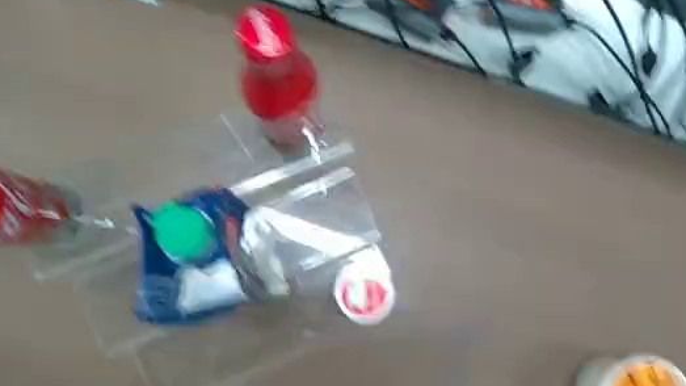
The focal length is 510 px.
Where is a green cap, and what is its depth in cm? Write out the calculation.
Position in the image: (185, 236)
Edge pixels: (156, 237), (212, 224)
Size in pixels = √((212 − 156)² + (237 − 224)²) = 57 px
Real size ≈ 3.3 cm
Distance = focal length × real size / size in pixels = 510 × 3.3 / 57 = 29.5 cm
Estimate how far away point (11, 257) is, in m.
0.552
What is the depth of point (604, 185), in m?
0.639
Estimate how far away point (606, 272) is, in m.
0.636
